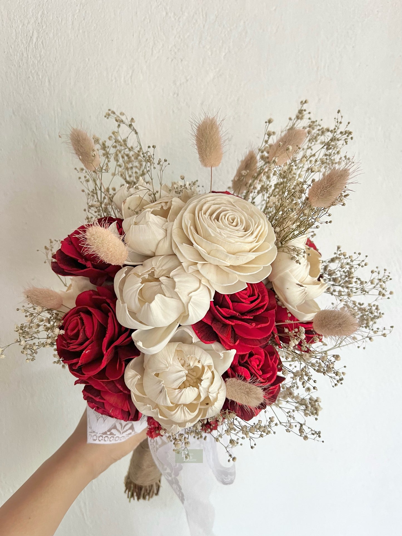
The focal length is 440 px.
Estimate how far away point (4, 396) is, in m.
0.569
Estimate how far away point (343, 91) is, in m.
0.477
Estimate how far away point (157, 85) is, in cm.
46.9
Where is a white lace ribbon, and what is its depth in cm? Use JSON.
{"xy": [111, 427], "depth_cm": 39.0}
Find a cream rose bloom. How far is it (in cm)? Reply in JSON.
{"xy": [180, 381], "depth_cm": 30.4}
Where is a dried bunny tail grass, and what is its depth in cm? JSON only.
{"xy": [208, 140], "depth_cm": 34.6}
